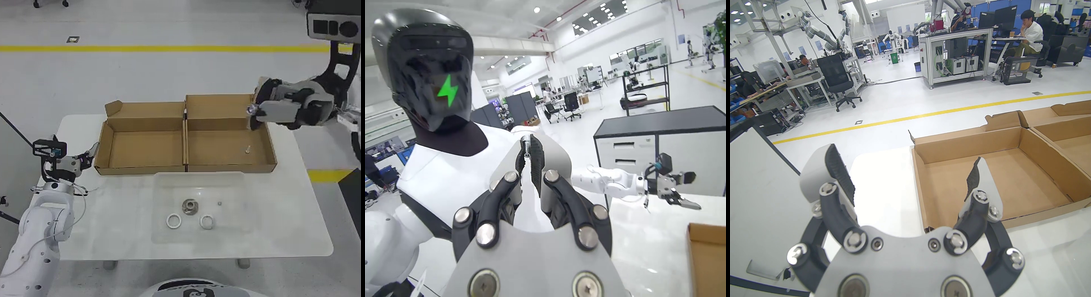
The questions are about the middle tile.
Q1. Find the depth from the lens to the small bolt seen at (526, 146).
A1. Approximately 0.12 m.

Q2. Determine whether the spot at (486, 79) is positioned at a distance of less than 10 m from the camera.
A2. Yes.

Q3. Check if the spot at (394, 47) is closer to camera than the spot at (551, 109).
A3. Yes.

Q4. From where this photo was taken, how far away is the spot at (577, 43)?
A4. Approximately 6.60 m.

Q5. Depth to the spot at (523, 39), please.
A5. Approximately 6.21 m.

